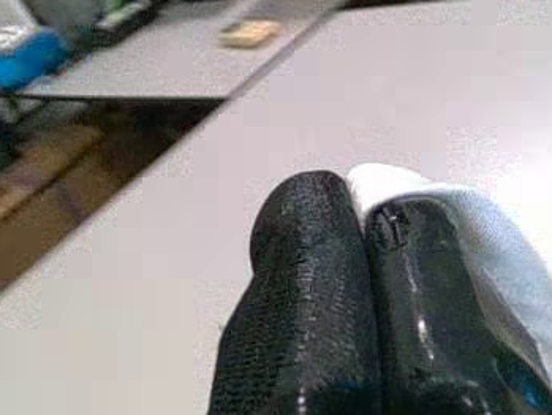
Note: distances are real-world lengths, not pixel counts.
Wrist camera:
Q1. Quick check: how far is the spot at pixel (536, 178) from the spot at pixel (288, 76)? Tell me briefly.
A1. approx 41.3 cm

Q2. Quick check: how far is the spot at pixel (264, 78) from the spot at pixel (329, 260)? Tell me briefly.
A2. approx 77.6 cm

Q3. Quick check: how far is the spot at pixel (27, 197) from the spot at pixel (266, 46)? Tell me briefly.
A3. approx 65.1 cm

